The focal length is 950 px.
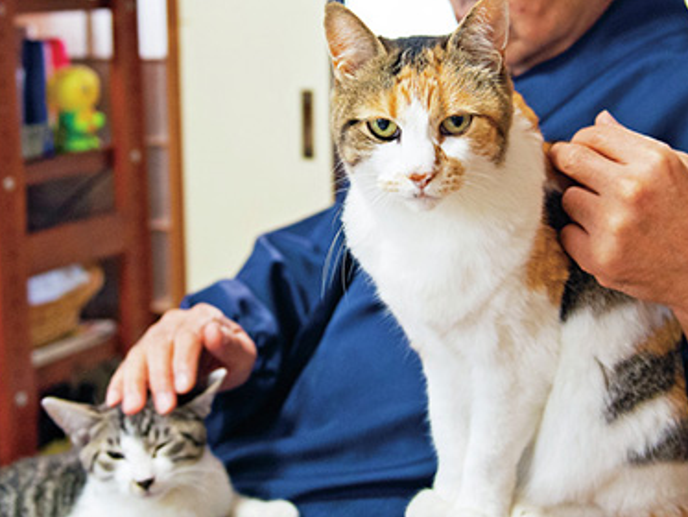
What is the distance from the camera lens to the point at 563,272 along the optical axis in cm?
81

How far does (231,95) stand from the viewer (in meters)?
2.45

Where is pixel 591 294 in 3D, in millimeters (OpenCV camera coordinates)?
(212, 31, 809)

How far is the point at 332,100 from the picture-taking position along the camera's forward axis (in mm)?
832

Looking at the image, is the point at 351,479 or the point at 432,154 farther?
the point at 351,479

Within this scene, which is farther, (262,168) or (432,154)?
(262,168)

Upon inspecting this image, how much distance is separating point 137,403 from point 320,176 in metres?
1.35

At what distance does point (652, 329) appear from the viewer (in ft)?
2.69

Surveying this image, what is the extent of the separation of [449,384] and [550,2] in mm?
503

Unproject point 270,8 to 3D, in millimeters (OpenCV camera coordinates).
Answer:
(-185, -625, 2346)

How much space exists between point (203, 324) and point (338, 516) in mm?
278

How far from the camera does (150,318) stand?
256cm

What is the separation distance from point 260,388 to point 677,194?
69 centimetres

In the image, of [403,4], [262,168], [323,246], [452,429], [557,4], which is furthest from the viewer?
[403,4]

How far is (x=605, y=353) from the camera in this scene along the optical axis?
0.81 m

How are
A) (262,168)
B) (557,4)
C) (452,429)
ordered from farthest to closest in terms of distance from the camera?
(262,168), (557,4), (452,429)

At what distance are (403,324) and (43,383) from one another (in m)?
1.56

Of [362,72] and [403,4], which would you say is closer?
[362,72]

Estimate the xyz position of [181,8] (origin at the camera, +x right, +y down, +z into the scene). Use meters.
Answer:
(-0.42, -0.65, 2.45)

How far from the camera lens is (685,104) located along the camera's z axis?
1010mm

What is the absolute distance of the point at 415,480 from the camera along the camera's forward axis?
3.59 ft

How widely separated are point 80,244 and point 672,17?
5.12 ft

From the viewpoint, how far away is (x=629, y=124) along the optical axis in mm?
1025
